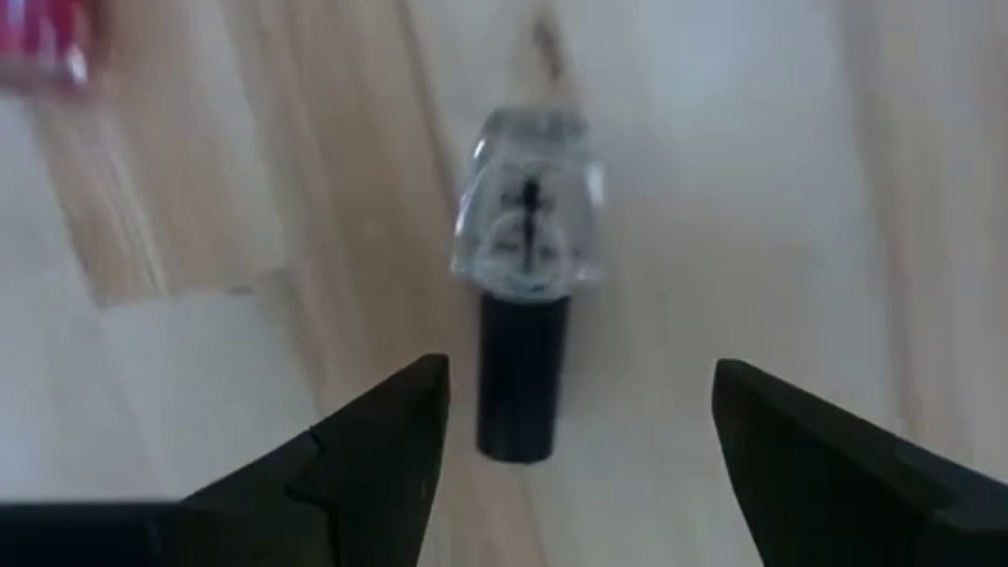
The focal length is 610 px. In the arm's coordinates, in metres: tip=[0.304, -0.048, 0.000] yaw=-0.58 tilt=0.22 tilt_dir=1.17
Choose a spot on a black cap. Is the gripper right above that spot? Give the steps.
Black cap: pixel (520, 380)
Where the gripper would land: (577, 363)
Offset right in the picture ≈ -0.011 m
Offset up in the picture ≈ 0.001 m
Picture right, in the arm's axes = (cos(yaw), sin(yaw)) = (cos(-0.58), sin(-0.58)) = (0.836, -0.548)
Picture up, in the arm's axes = (-sin(yaw), cos(yaw)) = (0.548, 0.836)
Move = offset right · picture right + offset up · picture up = -0.011 · (0.836, -0.548) + 0.001 · (0.548, 0.836) = (-0.009, 0.007) m
New position = tip + move = (0.304, -0.048) + (-0.009, 0.007) = (0.295, -0.041) m
Length of the move = √((-0.009)² + 0.007²) = 0.011 m
Lined up (within 0.02 m)? 0.011 < 0.02, so yes
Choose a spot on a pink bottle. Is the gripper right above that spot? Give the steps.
Pink bottle: pixel (19, 6)
Where the gripper would land: (577, 363)
Offset right in the picture ≈ -0.097 m
Offset up in the picture ≈ 0.064 m
Picture right, in the arm's axes = (cos(yaw), sin(yaw)) = (cos(-0.58), sin(-0.58)) = (0.836, -0.548)
Picture up, in the arm's axes = (-sin(yaw), cos(yaw)) = (0.548, 0.836)
Move = offset right · picture right + offset up · picture up = -0.097 · (0.836, -0.548) + 0.064 · (0.548, 0.836) = (-0.046, 0.107) m
New position = tip + move = (0.304, -0.048) + (-0.046, 0.107) = (0.258, 0.059) m
Length of the move = √((-0.046)² + 0.107²) = 0.116 m
Lined up (within 0.02 m)? 0.116 ≥ 0.02, so no
